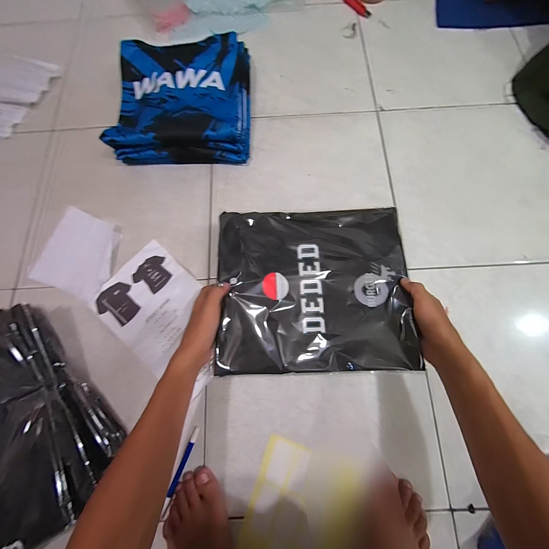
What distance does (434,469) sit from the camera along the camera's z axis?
1.337ft

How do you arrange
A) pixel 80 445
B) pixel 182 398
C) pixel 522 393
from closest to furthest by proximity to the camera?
pixel 182 398 < pixel 80 445 < pixel 522 393

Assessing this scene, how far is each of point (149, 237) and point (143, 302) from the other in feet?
0.47

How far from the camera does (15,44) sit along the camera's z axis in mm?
660

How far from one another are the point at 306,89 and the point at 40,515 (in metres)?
0.94

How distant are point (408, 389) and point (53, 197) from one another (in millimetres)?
856

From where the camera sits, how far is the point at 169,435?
11.92 inches

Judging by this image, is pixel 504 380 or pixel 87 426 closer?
pixel 87 426

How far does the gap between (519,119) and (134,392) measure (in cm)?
101.4

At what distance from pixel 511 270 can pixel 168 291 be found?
0.69 metres

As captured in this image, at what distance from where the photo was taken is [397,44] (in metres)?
0.66

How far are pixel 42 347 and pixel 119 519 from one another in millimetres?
307

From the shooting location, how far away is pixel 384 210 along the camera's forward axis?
449 millimetres

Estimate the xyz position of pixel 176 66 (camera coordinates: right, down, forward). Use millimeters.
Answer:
(-229, -488, 570)

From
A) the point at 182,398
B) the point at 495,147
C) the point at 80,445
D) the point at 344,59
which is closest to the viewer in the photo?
the point at 182,398

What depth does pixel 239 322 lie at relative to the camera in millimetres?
390

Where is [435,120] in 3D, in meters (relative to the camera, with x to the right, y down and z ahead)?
(0.375, -0.358, 0.566)

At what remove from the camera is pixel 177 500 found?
0.39 meters

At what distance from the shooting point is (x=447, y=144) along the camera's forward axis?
0.56 meters

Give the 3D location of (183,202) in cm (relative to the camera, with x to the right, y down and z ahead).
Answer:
(-20.5, -16.1, 54.6)

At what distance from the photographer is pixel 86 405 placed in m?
0.41

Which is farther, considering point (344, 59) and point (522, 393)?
point (344, 59)
